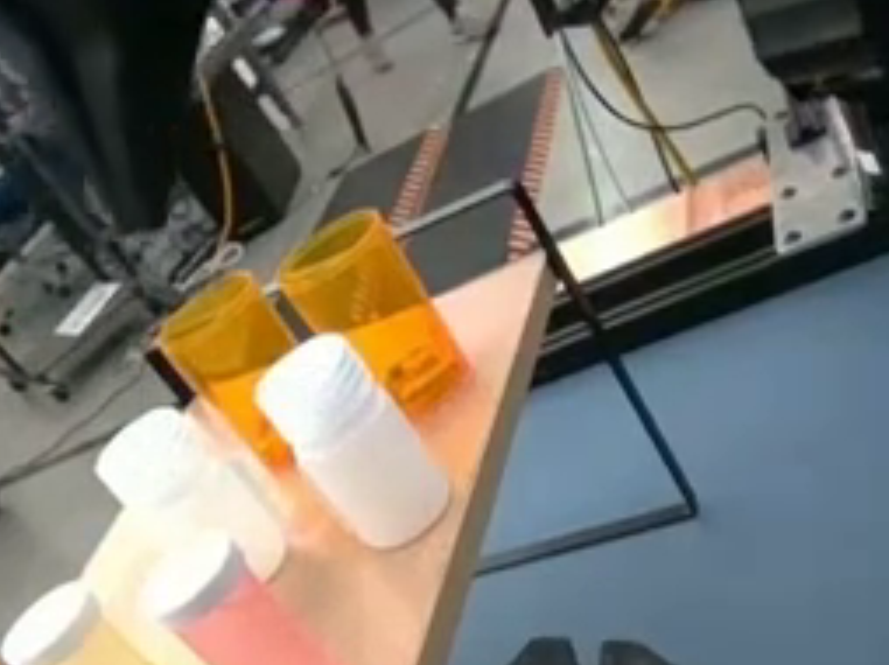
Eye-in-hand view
Question: If the white cap at (50, 631) were moved halfway toward the white bottle at (372, 467), would it then be left of the white bottle at (372, 467) in the camera's view?
[a] yes [b] no
Answer: [a] yes

Question: If the image were mirrored left-to-right, which side would the white cap at (50, 631) be on relative to the white bottle at (372, 467), right or left?
[a] right [b] left
Answer: [a] right

Question: If the picture loses rows of pixels from its top, does the white cap at (50, 631) outlast the white bottle at (372, 467)?
[a] no [b] yes
Answer: [b] yes

